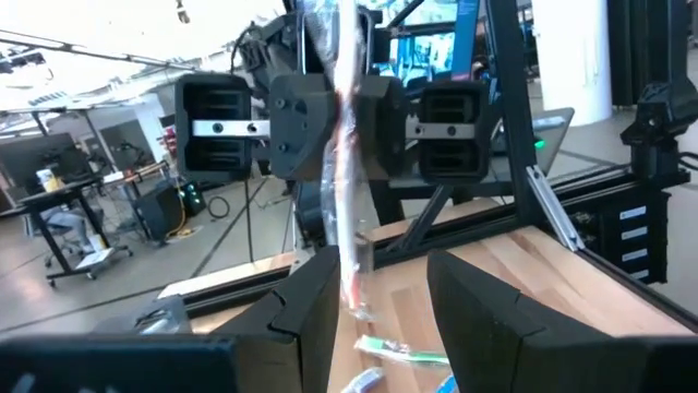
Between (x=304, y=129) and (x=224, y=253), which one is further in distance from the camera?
(x=224, y=253)

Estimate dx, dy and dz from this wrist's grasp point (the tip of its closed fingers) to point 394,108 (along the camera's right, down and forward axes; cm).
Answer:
(1.3, -7.0, 8.8)

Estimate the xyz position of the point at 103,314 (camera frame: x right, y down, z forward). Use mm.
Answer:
(-1930, 892, 2708)

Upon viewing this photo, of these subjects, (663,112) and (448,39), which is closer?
(663,112)

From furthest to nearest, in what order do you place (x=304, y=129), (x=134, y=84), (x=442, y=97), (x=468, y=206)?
(x=134, y=84) > (x=468, y=206) > (x=442, y=97) > (x=304, y=129)

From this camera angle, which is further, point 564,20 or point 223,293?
point 564,20

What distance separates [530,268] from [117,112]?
5.431m

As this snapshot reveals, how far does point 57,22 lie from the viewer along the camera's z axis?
12.103 ft

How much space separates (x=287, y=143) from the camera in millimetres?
195

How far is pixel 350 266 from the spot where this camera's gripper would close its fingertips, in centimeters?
5.0

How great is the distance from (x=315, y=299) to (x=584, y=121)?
4.590 m

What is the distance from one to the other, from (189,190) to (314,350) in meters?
4.905

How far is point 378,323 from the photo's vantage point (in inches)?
19.10

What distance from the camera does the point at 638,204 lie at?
0.613 meters

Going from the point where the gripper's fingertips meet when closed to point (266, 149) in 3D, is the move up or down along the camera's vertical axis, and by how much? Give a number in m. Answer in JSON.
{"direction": "up", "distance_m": 0.050}

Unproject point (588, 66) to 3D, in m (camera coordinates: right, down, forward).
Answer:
(2.406, -1.360, 3.557)

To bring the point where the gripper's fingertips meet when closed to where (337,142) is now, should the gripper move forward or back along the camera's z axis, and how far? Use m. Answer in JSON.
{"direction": "forward", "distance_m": 0.040}

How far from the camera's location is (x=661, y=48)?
21.78 inches

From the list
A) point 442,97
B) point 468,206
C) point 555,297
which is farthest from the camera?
point 468,206

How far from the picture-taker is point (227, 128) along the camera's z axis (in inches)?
8.15

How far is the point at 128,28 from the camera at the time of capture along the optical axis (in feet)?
14.075

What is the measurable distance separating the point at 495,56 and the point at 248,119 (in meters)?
0.467

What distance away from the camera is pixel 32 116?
13.956ft

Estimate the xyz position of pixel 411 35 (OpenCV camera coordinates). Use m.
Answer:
(0.171, -0.470, 1.006)

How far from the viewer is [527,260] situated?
52.9cm

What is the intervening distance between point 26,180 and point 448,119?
13.576 feet

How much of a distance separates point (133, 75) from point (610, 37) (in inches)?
222.34
